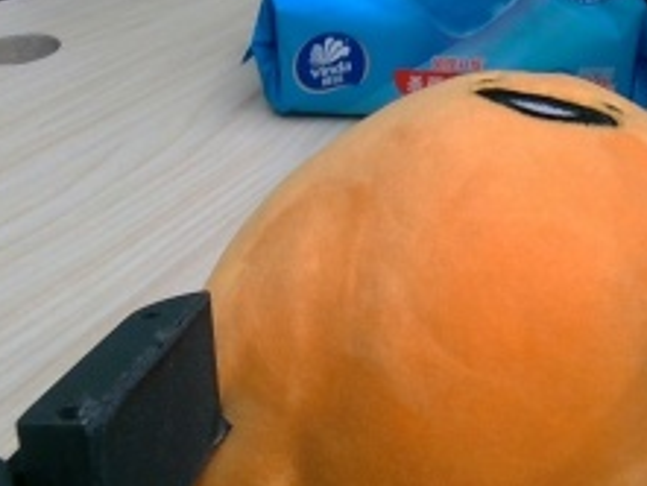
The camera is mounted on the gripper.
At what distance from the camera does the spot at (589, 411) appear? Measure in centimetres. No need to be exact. 8
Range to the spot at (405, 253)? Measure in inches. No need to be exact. 4
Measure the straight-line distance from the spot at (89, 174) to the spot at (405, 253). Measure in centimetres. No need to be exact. 25
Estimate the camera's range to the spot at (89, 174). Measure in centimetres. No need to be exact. 30
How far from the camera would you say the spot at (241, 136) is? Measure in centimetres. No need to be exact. 33
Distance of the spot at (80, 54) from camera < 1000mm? yes
